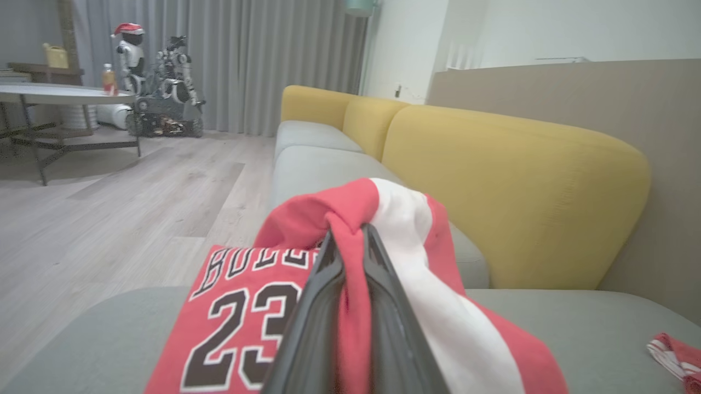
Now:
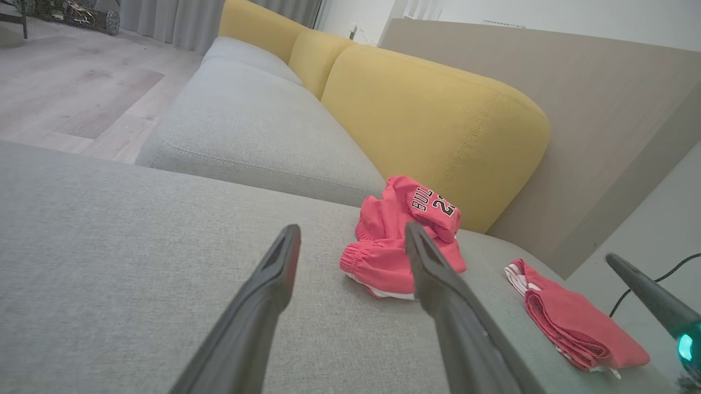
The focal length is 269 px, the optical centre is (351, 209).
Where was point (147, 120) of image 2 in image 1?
[240, 210]
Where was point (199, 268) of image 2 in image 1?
out of view
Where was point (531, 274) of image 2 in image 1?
[681, 350]
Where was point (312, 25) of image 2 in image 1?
[356, 91]
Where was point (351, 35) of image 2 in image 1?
[397, 94]
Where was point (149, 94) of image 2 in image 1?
[236, 184]
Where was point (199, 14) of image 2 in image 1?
[262, 104]
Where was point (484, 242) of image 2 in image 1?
[609, 307]
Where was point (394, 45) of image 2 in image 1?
[442, 99]
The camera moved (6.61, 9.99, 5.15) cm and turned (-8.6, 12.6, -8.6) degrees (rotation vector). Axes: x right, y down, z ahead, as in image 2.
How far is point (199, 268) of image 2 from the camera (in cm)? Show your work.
Same point in image 1: out of view, so can't triangulate
Depth: about 22.2 cm
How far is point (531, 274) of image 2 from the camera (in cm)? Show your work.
Same point in image 1: (681, 350)
Lens distortion: too large to triangulate
Depth: about 41.7 cm
